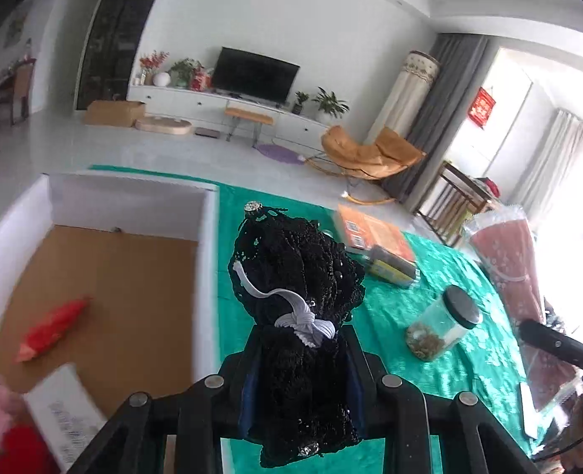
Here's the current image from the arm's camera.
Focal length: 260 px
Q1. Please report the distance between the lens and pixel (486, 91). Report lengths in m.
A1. 1.695 m

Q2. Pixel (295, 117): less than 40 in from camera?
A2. nope

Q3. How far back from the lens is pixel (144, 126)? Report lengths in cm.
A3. 204.4 cm

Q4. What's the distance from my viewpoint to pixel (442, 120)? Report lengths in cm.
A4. 210.2 cm

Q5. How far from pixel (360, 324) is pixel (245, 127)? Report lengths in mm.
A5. 2558 mm

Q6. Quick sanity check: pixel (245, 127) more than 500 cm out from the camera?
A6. nope

